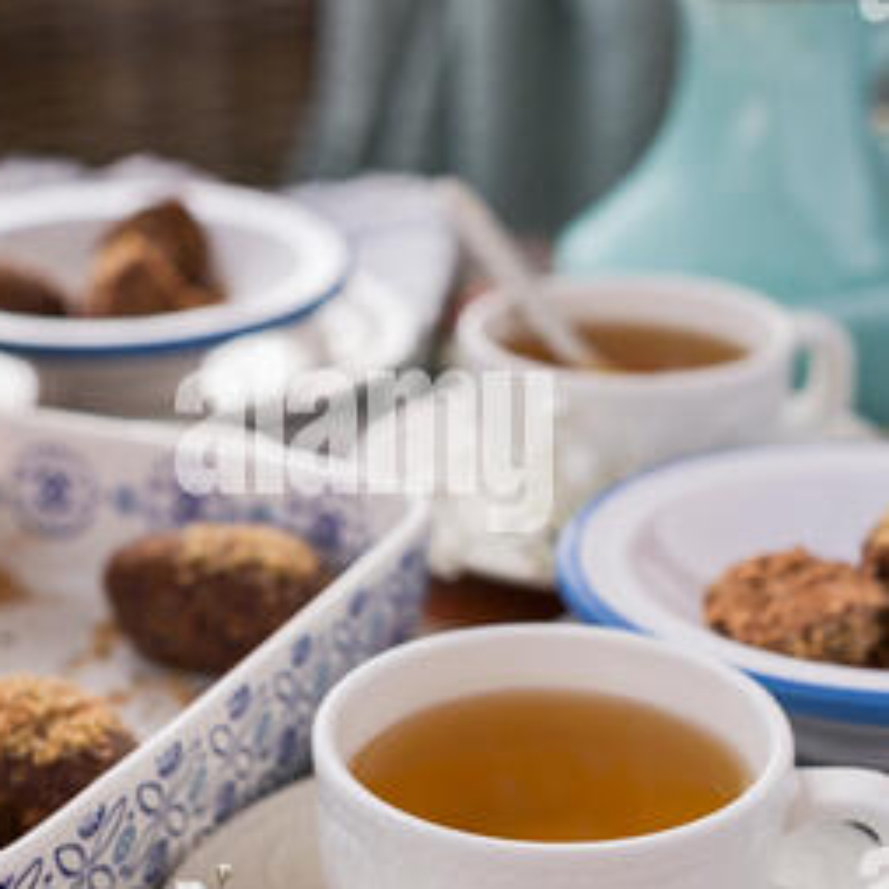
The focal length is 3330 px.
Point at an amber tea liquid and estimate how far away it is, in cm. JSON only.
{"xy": [551, 768], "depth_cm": 78.5}
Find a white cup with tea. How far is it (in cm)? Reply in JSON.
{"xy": [663, 376], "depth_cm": 94.5}
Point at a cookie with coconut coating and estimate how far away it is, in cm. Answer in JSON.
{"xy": [211, 589], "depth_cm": 89.8}
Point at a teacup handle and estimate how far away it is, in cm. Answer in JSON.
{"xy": [820, 372], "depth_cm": 101.4}
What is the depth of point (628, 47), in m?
1.476
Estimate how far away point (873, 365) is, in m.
1.072
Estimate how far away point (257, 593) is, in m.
0.895
